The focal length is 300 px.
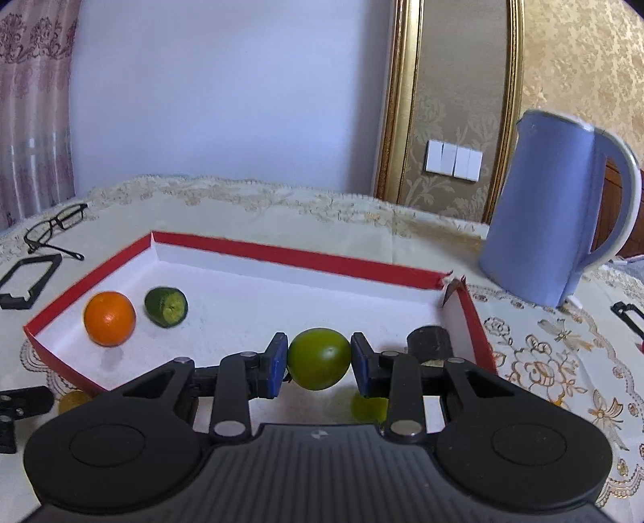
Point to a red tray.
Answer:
[294,257]

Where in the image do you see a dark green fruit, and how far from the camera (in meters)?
[165,306], 0.203 meters

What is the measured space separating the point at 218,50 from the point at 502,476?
1.05 m

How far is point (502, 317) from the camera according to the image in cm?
26.8

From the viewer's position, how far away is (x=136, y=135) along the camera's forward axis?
0.85 metres

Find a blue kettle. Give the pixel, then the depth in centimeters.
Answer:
(556, 225), 25.7 centimeters

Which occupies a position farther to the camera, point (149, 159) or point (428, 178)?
point (149, 159)

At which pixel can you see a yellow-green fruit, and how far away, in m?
(367, 406), 0.137 m

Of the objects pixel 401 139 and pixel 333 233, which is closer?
pixel 333 233

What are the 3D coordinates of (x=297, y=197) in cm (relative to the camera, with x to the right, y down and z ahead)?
(-3.8, -13.3, 55.7)

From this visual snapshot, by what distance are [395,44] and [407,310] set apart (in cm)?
73.6

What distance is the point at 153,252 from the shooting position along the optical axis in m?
0.29

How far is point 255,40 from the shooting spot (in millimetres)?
711

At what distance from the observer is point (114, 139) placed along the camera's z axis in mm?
851

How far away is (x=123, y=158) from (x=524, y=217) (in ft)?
3.84

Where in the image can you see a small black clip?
(621, 312)

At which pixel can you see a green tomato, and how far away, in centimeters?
[318,357], 12.2 centimeters

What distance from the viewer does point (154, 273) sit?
27.8 centimetres

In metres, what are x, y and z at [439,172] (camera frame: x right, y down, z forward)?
(0.342, -0.268, 0.770)

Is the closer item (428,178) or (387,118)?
(387,118)

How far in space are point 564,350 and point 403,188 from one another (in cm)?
66.3

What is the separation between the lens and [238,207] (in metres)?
0.47

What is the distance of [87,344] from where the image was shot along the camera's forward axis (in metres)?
0.18
